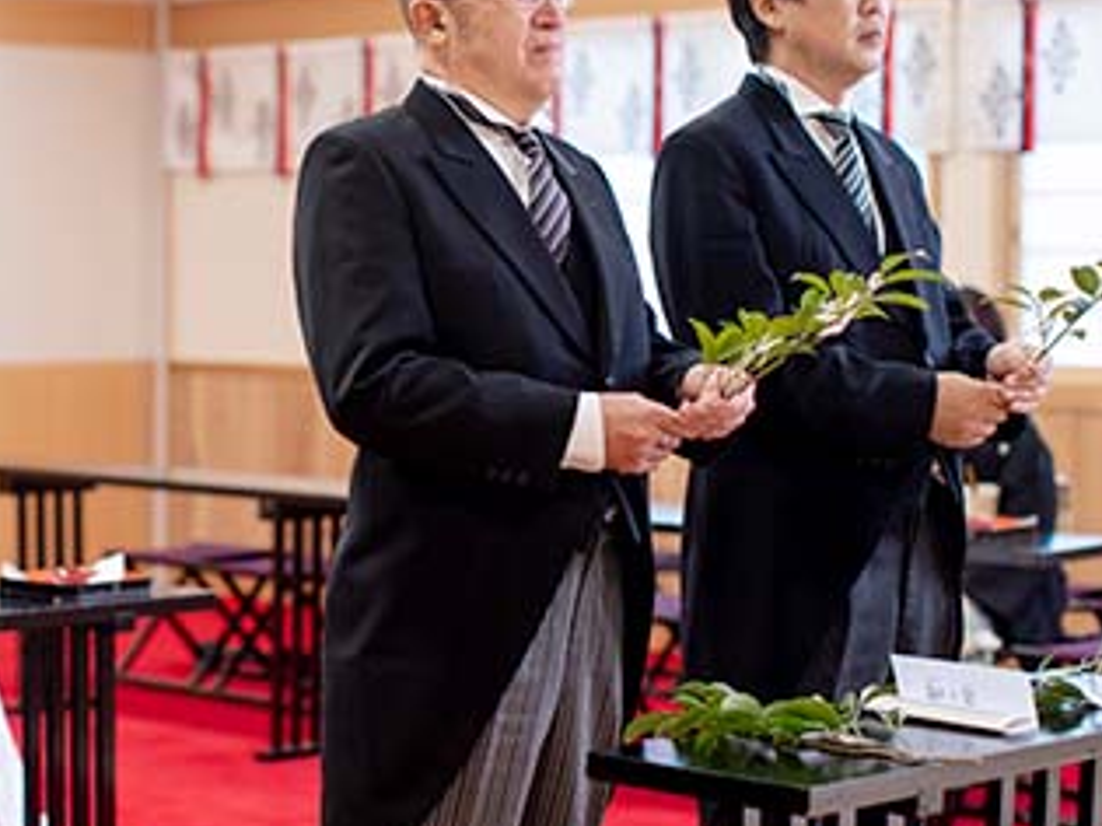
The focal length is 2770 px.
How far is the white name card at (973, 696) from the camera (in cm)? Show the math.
Opposite edges: (894, 683), (1035, 705)
Real size ≈ 15.5 cm
Size in the image = sqrt((1035 - 894)^2 + (705 - 683)^2) = 143 px
Distance from the camera = focal length * real size / size in the image = 2770 * 15.5 / 143 = 300.2 cm
